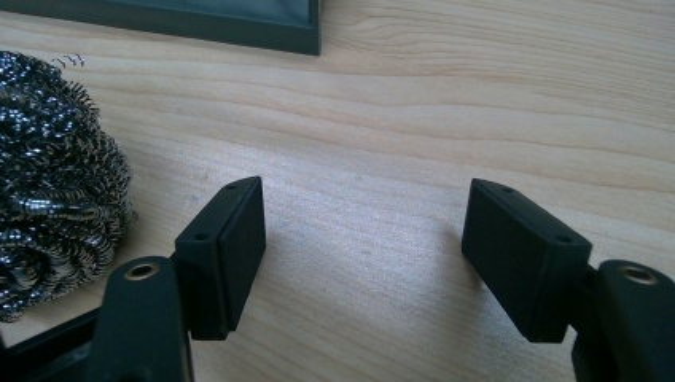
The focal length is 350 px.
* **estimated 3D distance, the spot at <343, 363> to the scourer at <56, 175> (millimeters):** 79
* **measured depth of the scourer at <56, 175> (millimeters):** 72
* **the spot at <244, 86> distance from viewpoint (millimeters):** 137
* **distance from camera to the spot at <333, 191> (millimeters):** 115
